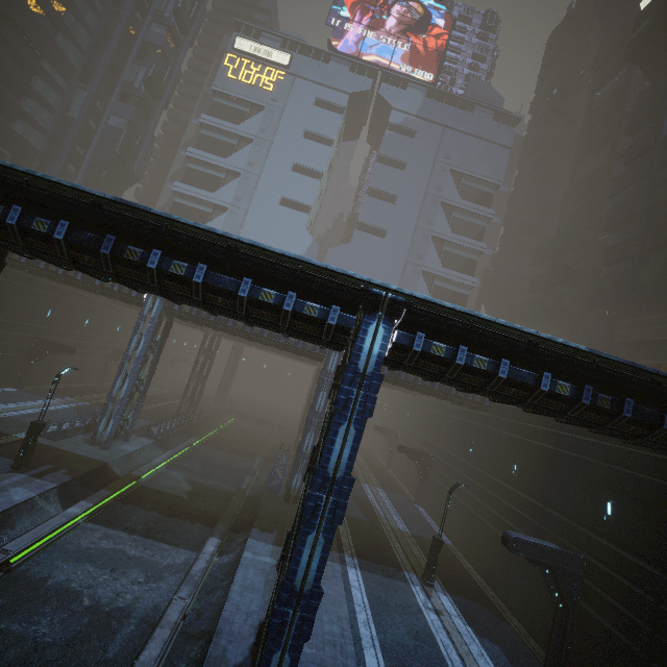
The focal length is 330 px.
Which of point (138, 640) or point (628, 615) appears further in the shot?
point (628, 615)

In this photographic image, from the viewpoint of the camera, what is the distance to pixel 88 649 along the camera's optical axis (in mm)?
10430

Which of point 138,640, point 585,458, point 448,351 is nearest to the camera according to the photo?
point 448,351

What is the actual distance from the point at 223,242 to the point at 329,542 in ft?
29.8

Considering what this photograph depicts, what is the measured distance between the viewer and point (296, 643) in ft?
28.6

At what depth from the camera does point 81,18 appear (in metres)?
41.7

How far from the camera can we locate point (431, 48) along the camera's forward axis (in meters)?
56.9

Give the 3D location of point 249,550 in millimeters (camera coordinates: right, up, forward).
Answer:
(-4104, -10629, 16312)

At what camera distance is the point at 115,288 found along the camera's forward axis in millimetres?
23906

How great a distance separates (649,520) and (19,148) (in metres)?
62.9

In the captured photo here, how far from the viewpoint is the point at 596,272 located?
131ft

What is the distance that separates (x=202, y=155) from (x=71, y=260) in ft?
166

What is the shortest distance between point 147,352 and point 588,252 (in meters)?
49.5

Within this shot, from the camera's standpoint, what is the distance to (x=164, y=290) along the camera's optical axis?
33.4ft

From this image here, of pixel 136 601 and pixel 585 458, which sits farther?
pixel 585 458

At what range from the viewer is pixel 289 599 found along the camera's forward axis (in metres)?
8.81

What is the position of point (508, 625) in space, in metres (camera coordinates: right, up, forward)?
(8.72, -14.60, 16.66)

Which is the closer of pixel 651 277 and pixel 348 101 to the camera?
pixel 651 277

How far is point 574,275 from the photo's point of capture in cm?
4097

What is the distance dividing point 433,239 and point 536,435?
39.9 m

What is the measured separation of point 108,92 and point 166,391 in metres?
42.5

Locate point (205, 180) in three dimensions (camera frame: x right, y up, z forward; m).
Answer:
(-19.93, 23.83, 52.06)

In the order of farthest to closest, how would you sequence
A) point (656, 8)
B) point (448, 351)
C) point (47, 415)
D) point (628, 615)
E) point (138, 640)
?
point (656, 8) → point (47, 415) → point (628, 615) → point (138, 640) → point (448, 351)
